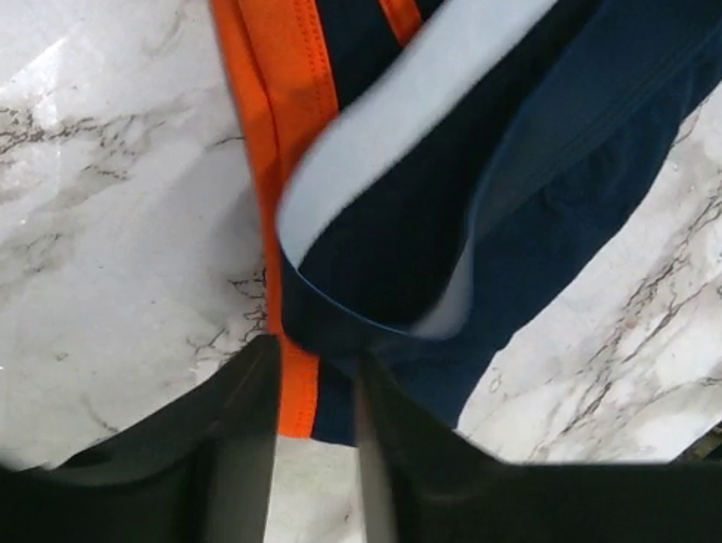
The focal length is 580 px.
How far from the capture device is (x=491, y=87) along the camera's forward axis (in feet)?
0.565

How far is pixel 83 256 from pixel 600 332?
0.199m

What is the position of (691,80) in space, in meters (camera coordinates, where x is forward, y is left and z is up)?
(0.198, -0.110, 0.063)

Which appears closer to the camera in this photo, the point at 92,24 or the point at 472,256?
the point at 92,24

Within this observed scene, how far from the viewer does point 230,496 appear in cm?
8.9

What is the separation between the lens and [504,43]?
16.6 centimetres

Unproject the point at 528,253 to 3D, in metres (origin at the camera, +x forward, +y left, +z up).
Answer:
(0.204, -0.058, 0.006)

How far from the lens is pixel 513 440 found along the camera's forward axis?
0.819 feet

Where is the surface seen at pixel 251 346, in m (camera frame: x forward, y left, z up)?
(0.135, 0.026, -0.018)

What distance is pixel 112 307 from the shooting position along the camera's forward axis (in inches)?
6.95

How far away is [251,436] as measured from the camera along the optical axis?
0.350 feet

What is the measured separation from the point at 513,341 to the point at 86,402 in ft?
0.521

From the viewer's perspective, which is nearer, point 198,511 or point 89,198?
point 198,511

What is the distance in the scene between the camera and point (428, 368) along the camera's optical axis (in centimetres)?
20.3

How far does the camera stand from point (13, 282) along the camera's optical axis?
0.165m

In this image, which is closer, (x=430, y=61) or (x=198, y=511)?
(x=198, y=511)

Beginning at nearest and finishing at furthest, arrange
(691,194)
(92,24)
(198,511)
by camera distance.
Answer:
(198,511) → (92,24) → (691,194)

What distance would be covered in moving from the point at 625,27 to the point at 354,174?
0.304 feet

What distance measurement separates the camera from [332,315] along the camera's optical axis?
0.174 metres

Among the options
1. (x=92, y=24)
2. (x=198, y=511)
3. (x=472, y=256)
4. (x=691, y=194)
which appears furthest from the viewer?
(x=691, y=194)

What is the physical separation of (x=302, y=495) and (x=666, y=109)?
0.628 ft

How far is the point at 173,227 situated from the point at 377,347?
2.90 inches
